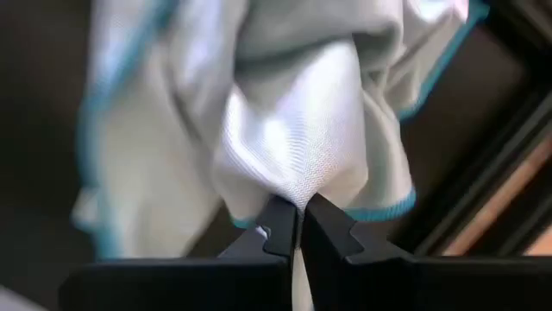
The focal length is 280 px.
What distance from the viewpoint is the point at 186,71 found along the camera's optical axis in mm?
157

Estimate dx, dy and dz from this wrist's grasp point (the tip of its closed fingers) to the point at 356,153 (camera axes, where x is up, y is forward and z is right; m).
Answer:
(0.019, 0.012, 0.024)

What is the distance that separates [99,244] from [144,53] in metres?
0.14

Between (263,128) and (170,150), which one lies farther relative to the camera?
(170,150)

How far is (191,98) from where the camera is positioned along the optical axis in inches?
6.40

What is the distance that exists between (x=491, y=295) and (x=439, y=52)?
183 mm

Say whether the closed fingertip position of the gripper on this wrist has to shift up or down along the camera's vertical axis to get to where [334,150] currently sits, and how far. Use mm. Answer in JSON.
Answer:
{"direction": "up", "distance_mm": 20}

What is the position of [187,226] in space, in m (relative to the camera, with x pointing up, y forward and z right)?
(-0.050, 0.195, -0.061)

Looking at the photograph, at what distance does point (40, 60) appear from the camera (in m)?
0.18

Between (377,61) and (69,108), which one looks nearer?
(377,61)

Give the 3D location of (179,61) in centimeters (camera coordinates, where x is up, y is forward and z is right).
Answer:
(5.2, 15.8, -5.4)

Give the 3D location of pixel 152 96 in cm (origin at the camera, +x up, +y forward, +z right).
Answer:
(3.4, 16.4, -7.2)

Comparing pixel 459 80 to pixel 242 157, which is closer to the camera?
pixel 242 157

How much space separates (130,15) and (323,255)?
0.517ft

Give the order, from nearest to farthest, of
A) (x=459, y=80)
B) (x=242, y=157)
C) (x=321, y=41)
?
(x=242, y=157), (x=321, y=41), (x=459, y=80)

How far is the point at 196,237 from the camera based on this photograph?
0.654 feet

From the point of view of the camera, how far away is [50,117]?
7.19 inches

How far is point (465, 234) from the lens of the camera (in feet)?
0.68

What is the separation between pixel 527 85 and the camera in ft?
0.65

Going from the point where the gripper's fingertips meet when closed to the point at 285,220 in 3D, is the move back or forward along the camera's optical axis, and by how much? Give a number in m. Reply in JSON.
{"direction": "back", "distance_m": 0.032}

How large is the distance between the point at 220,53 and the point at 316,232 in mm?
110

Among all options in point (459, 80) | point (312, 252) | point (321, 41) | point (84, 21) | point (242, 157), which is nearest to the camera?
point (312, 252)

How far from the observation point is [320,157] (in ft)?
0.35

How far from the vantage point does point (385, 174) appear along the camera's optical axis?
15.6cm

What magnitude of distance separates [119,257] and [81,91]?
110 mm

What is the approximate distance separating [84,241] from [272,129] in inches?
6.76

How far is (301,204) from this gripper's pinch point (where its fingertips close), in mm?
19
